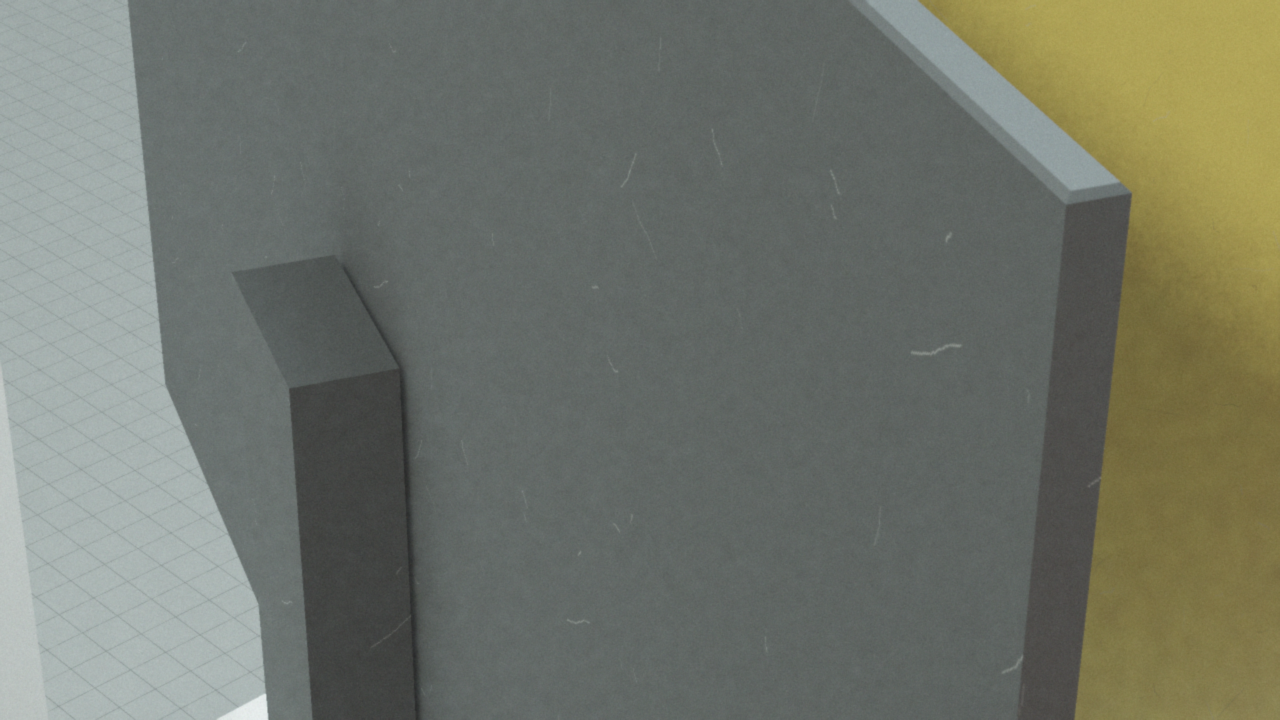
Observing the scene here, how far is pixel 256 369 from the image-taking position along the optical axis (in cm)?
63.9

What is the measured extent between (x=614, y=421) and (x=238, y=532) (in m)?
0.433

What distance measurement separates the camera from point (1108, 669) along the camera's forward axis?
72.5cm

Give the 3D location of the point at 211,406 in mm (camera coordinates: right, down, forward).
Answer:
(-138, 15, 888)

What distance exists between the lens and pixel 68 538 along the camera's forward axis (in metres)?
2.496

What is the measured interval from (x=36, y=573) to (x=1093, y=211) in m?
2.239

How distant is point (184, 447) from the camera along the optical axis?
262.6 centimetres

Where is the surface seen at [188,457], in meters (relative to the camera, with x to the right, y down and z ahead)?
(-0.426, 0.092, 2.612)

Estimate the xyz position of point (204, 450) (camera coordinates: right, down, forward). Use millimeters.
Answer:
(-145, 30, 919)

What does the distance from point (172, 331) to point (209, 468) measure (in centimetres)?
5.4

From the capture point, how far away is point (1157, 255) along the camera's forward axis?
66.0 centimetres

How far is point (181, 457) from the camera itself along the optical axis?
2.611 metres

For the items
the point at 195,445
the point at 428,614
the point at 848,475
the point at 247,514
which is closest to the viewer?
the point at 848,475

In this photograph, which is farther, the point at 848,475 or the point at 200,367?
the point at 200,367

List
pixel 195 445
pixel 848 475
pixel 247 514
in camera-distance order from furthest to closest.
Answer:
1. pixel 195 445
2. pixel 247 514
3. pixel 848 475

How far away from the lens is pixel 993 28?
67.3 cm

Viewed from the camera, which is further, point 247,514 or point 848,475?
point 247,514

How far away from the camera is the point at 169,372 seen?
3.166ft

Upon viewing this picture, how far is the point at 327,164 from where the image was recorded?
0.652m

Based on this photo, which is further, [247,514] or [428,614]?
[247,514]

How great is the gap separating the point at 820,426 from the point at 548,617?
166mm

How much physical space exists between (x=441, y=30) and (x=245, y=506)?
1.166 ft

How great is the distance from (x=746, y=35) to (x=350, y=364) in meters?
0.252
